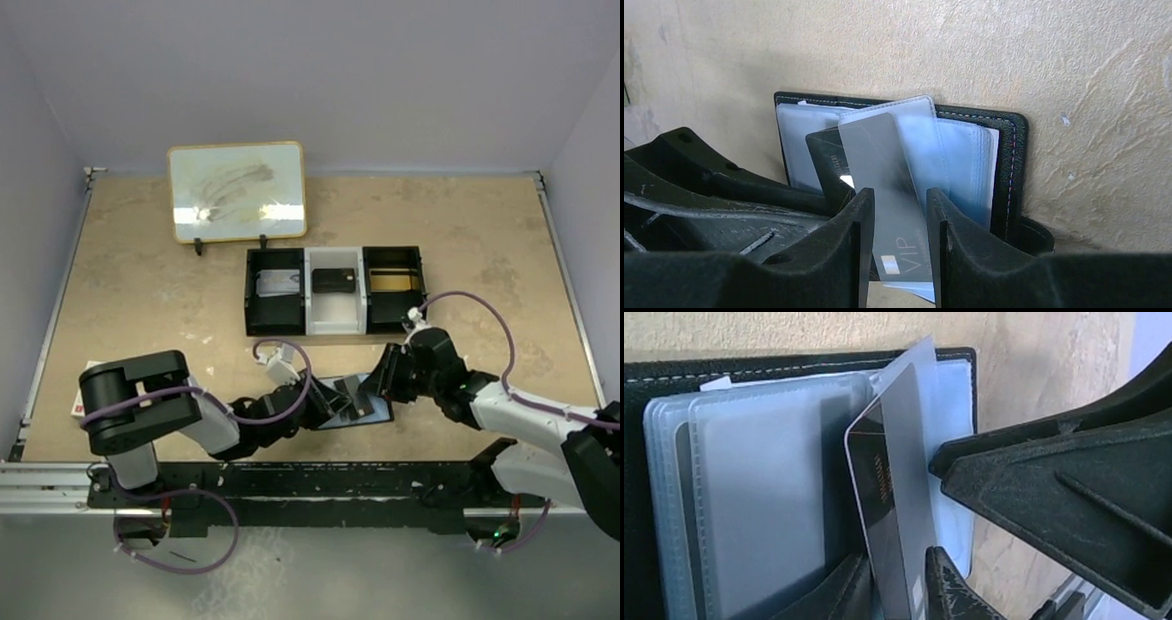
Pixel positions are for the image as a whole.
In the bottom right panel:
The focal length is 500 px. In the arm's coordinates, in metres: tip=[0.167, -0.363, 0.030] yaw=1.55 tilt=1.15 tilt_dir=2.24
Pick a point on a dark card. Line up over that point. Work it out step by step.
Dark card: pixel (874, 483)
Spot straight below the gripper: (887, 555)
Gap right in the picture ≈ -0.007 m
Gap up in the picture ≈ 0.024 m
Picture right, in the arm's axes = (cos(yaw), sin(yaw)) = (cos(1.55), sin(1.55)) = (0.021, 1.000)
Picture up, in the arm's axes = (-sin(yaw), cos(yaw)) = (-1.000, 0.021)
Move = gap right * picture right + gap up * picture up = -0.007 * (0.021, 1.000) + 0.024 * (-1.000, 0.021) = (-0.024, -0.006) m
New position = tip + move = (0.167, -0.363) + (-0.024, -0.006) = (0.143, -0.369) m
Length of the move = sqrt((-0.024)^2 + (-0.006)^2) = 0.025 m
Already lined up (within 0.02 m)? 0.025 >= 0.02, so no
